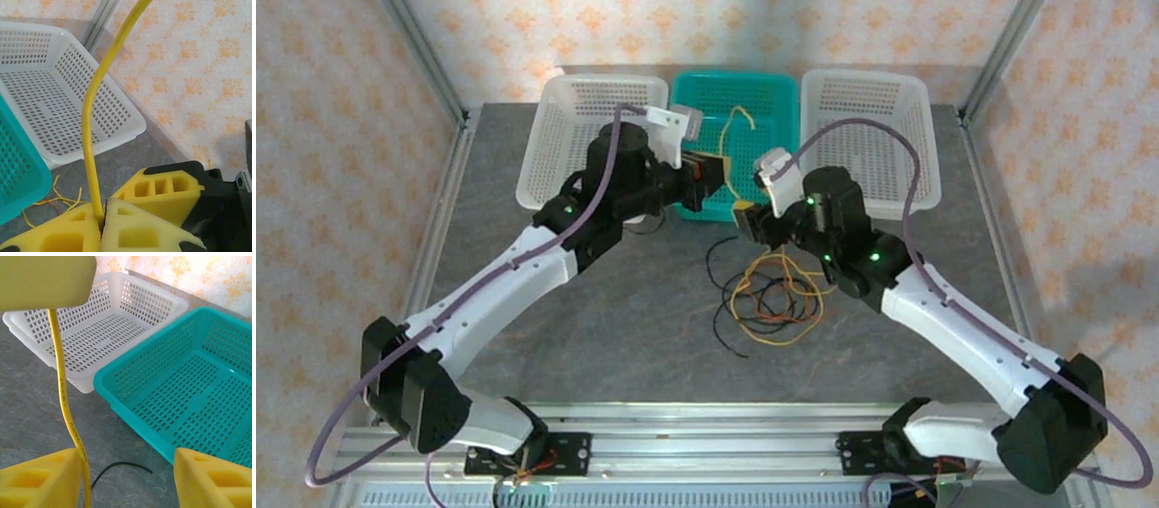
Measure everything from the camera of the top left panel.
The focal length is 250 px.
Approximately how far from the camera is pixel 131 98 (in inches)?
31.31

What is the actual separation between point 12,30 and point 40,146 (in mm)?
313

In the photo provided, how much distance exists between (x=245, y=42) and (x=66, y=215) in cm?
62.5

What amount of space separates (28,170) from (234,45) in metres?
0.525

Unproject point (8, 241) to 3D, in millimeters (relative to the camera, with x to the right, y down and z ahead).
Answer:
(-30, 30, 63)

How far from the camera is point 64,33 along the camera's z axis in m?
0.617

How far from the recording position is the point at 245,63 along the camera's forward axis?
0.601 meters

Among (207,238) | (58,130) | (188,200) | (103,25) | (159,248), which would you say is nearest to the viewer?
(159,248)

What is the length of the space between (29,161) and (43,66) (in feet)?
1.202

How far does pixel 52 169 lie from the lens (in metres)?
0.470

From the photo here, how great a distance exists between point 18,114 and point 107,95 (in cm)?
24.5

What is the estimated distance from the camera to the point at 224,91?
25.31 inches

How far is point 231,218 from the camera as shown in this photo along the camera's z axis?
0.514ft

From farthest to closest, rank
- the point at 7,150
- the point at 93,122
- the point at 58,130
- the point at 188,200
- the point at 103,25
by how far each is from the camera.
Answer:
1. the point at 103,25
2. the point at 93,122
3. the point at 58,130
4. the point at 7,150
5. the point at 188,200

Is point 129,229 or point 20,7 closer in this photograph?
point 129,229

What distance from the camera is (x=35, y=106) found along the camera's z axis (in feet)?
1.768

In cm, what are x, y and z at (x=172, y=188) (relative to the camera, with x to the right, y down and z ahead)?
(2.9, 3.9, 16.3)

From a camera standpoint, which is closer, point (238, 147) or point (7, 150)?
point (7, 150)

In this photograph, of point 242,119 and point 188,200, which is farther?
point 242,119

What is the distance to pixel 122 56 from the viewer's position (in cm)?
77.0

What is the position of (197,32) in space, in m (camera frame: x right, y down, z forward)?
(0.175, -0.231, 0.636)

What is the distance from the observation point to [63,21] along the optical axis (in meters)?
0.668

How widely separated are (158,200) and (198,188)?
24 mm
